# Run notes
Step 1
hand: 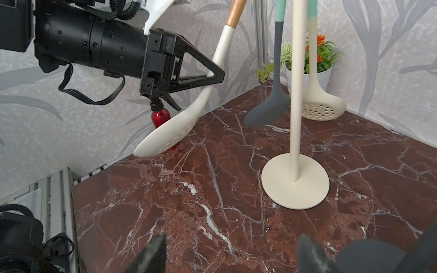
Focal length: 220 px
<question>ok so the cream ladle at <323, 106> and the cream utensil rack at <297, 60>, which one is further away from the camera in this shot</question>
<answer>cream ladle</answer>
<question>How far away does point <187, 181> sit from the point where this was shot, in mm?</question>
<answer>524</answer>
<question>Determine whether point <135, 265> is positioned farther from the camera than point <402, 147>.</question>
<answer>no</answer>
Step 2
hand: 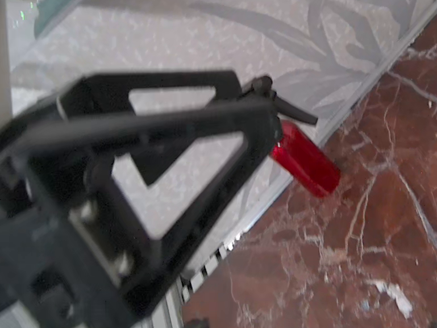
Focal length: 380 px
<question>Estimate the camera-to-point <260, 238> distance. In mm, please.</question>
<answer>526</answer>
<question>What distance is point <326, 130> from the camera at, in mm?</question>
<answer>529</answer>
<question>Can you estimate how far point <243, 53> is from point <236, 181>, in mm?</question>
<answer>403</answer>
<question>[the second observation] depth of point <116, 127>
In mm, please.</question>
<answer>130</answer>
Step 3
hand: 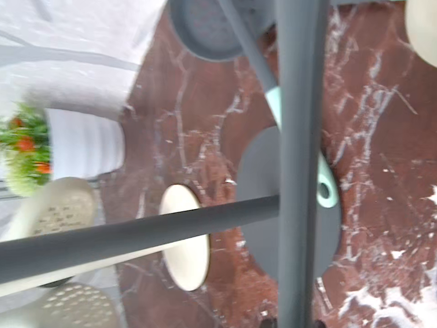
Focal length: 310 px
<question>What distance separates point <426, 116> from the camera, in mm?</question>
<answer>173</answer>
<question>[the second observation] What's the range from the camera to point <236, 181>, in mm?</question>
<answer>147</answer>
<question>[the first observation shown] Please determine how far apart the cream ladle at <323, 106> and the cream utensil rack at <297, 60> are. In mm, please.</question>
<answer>104</answer>
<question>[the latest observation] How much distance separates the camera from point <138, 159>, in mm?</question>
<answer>605</answer>
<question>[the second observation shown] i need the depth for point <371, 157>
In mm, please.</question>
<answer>447</answer>
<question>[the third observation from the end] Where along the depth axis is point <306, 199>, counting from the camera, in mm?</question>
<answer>429</answer>
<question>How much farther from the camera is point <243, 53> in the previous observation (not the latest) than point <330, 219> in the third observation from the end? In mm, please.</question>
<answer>124</answer>
